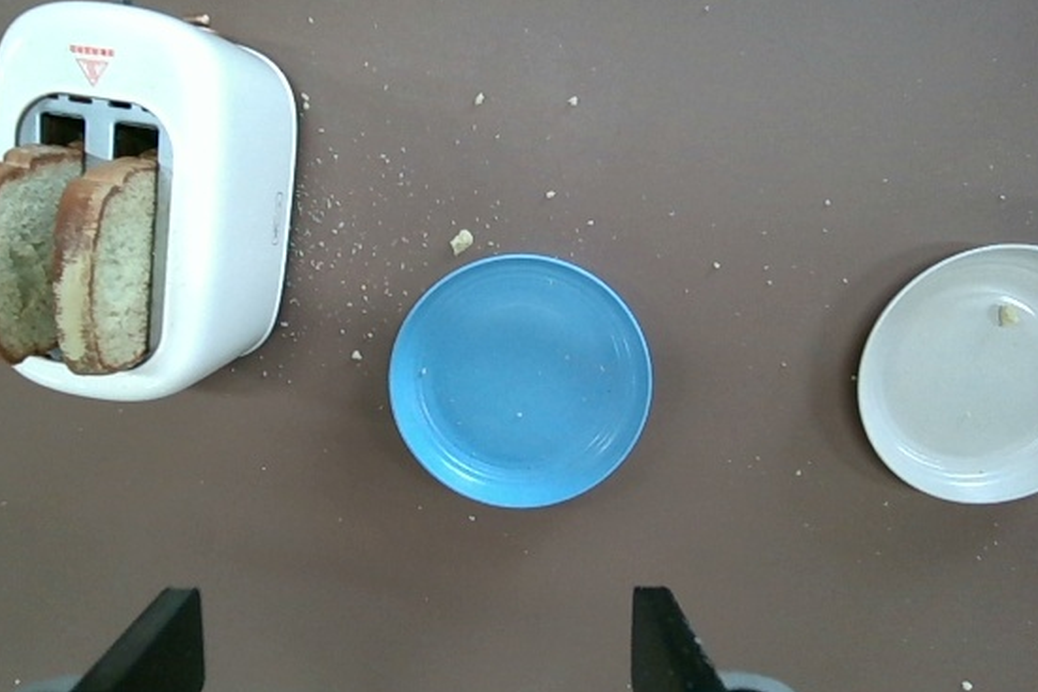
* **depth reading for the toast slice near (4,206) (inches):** 13.6
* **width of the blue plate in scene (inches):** 7.8
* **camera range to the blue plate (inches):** 22.4
